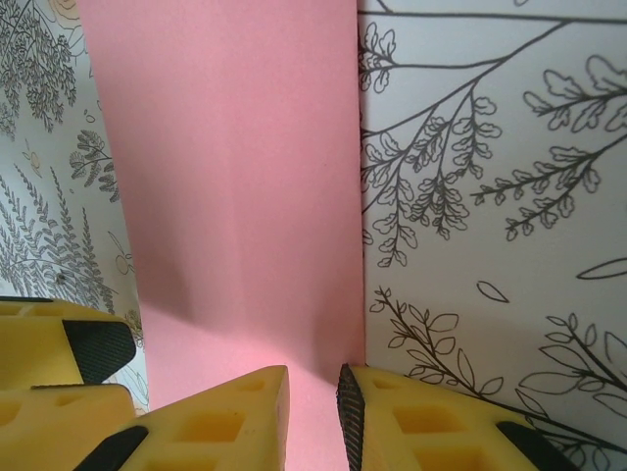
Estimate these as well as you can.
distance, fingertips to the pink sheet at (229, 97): 72 mm
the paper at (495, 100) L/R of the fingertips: right
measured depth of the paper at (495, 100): 59 mm
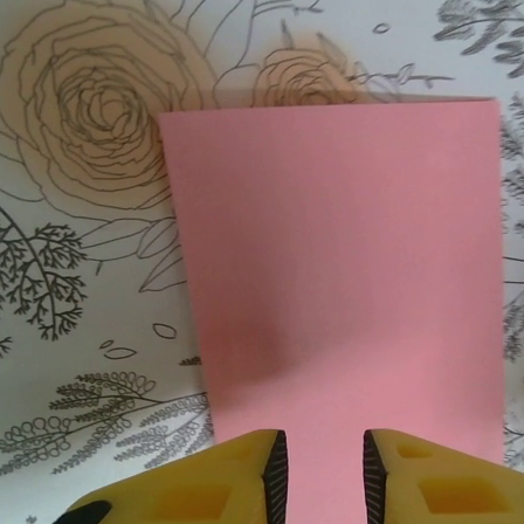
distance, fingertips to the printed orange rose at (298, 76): 82 mm
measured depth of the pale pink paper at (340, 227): 116 mm
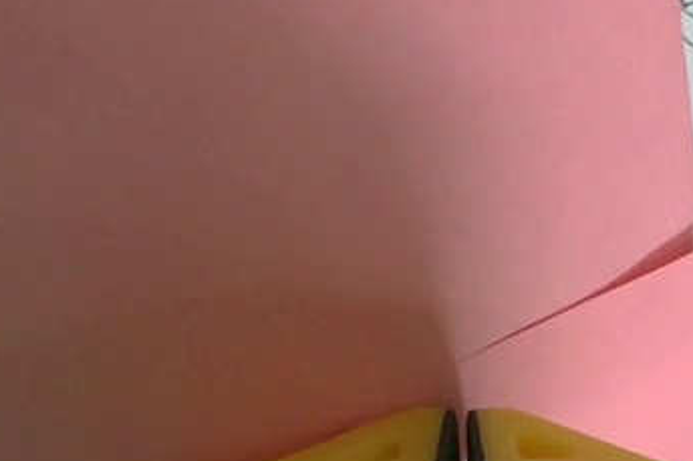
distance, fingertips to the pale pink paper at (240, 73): 51 mm
